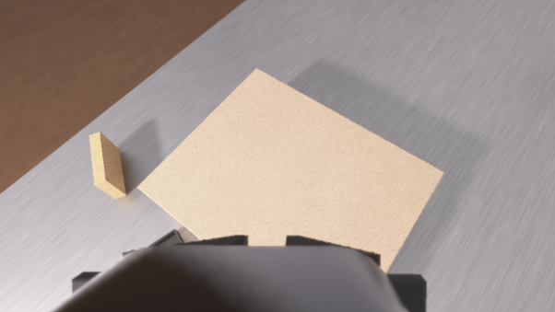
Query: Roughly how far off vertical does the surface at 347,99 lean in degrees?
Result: 90 degrees.
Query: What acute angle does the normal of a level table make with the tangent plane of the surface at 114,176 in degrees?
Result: 0 degrees.
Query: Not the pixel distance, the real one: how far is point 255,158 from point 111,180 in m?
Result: 0.179 meters.
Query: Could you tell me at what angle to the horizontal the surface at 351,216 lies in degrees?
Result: 0 degrees.
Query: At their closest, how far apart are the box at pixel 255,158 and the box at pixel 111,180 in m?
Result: 0.056 meters.
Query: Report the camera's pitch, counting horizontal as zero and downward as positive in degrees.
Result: 62 degrees.
